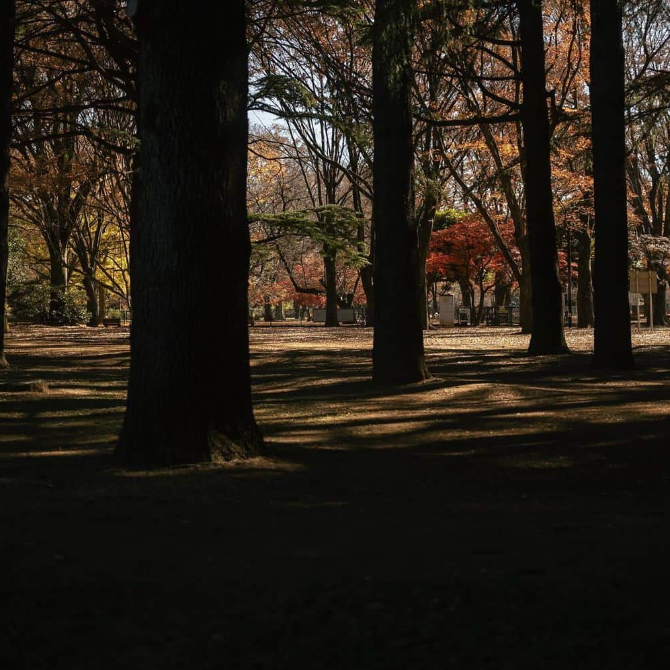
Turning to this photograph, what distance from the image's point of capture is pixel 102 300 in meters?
56.3

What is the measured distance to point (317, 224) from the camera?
2243 cm

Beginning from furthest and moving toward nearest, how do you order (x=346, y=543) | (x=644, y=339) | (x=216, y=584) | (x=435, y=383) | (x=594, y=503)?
(x=644, y=339) > (x=435, y=383) > (x=594, y=503) > (x=346, y=543) > (x=216, y=584)

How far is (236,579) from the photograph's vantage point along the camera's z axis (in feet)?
14.3

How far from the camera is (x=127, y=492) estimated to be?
693cm

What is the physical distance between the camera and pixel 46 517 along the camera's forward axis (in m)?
5.88

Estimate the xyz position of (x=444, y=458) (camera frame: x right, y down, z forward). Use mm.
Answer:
(1023, 1154, 9031)

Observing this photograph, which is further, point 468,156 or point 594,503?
point 468,156

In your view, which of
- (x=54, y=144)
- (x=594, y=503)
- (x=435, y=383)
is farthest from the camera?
(x=54, y=144)

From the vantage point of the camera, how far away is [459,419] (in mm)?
11400

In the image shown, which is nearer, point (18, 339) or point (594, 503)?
point (594, 503)

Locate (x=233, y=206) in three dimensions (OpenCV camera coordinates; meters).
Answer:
(-0.84, -1.06, 7.98)

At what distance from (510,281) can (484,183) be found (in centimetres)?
3311

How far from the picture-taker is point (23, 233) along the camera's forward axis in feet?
158

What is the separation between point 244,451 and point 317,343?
20739 millimetres

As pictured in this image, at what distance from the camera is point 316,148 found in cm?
3959

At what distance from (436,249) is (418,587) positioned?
5013 cm

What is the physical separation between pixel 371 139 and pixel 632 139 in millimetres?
17170

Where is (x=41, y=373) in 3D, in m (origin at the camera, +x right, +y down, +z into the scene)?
(-5.22, 0.68, 17.19)

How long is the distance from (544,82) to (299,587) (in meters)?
17.2

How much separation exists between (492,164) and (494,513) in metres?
29.5

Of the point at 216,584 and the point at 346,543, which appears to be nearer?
the point at 216,584

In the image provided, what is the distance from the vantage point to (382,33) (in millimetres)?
12618
